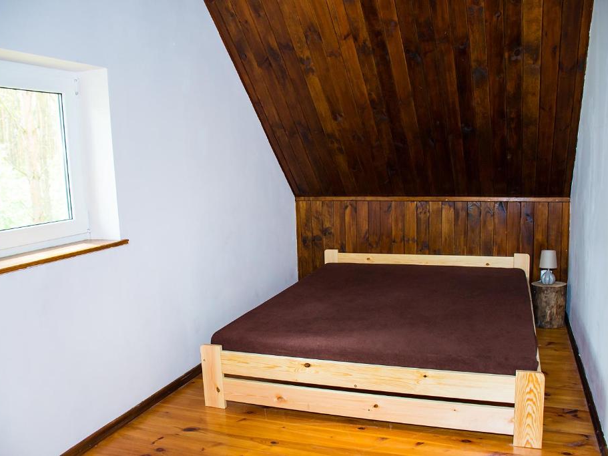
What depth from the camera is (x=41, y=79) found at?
2.44 meters

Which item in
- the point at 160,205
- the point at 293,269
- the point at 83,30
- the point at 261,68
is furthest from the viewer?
the point at 293,269

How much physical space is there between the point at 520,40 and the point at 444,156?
1.09 m

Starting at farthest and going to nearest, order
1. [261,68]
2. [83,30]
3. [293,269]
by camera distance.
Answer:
1. [293,269]
2. [261,68]
3. [83,30]

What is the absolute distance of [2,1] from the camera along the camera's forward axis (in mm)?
2055

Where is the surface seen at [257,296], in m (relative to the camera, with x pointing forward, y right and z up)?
(4.03, -0.34, -0.49)

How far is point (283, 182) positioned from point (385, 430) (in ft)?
8.32

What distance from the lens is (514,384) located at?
2.22 m

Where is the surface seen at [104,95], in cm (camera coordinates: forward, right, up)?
(258, -92, 61)

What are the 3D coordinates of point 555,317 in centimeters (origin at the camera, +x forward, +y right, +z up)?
(377, 171, -61)

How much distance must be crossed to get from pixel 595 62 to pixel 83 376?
9.35 feet

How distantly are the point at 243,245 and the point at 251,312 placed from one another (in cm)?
87

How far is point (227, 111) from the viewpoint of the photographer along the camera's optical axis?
3596mm

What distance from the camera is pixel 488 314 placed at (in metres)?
2.85

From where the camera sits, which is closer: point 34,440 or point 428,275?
point 34,440

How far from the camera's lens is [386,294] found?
3.30m

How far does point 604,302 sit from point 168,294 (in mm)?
2116

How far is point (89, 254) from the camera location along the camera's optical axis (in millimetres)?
2465

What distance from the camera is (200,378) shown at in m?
3.19

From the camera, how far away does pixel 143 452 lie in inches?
92.9

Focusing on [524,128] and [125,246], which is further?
[524,128]

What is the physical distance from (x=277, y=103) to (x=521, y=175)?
1847mm

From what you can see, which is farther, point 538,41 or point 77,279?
point 538,41
